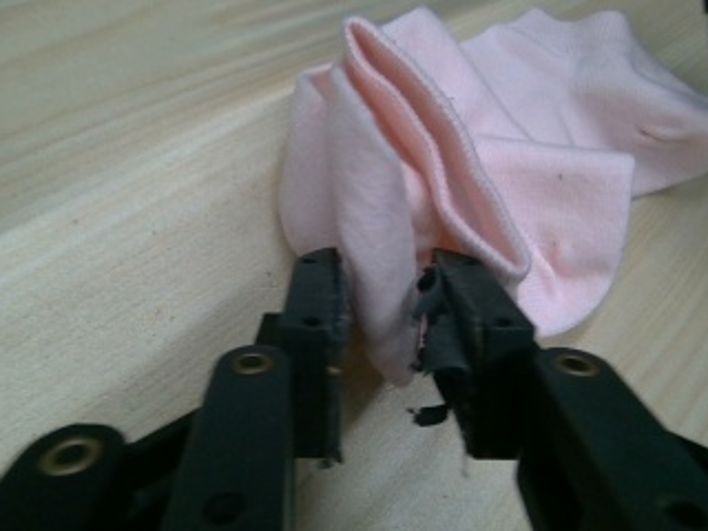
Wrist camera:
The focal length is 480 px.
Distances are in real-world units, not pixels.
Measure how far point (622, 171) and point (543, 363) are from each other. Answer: Roughly 82 mm
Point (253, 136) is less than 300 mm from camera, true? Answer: Yes
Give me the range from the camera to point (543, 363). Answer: Roughly 66 mm
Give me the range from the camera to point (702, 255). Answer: Roughly 176 mm
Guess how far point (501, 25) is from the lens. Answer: Roughly 179 mm
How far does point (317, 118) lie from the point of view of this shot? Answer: Roughly 101 mm
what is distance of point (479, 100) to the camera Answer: Roughly 148 mm
